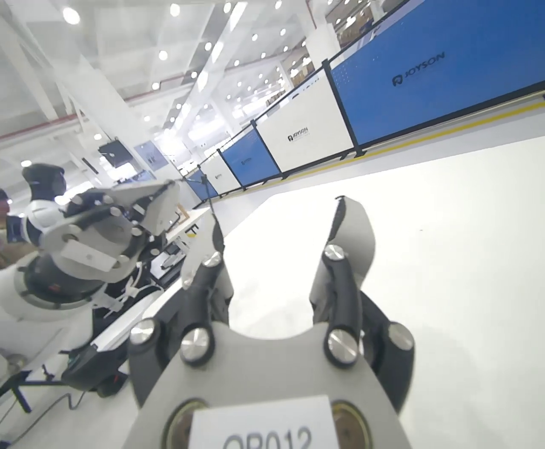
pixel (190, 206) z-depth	5.09 m.
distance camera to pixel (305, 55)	6.66 m.
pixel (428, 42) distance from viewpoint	1.57 m.
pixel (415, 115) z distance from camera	1.93 m.
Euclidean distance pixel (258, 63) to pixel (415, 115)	6.11 m.
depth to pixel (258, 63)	6.18 m.
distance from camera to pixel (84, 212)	0.17 m.
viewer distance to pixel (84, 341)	1.32 m.
